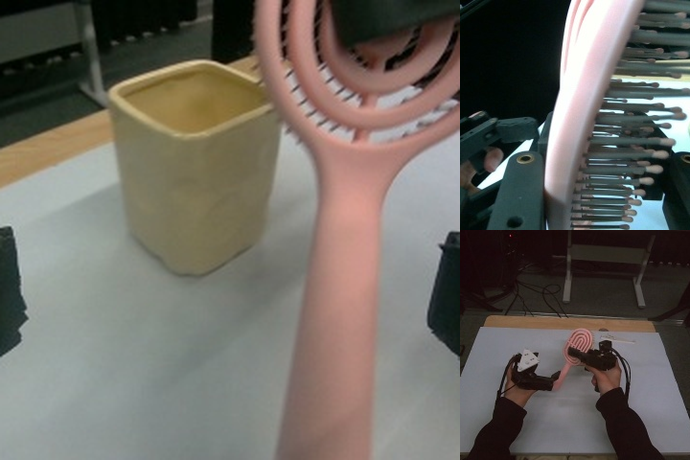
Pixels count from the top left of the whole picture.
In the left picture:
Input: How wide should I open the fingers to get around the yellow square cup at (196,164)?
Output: 3.8 in
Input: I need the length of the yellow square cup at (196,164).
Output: 5.3 in
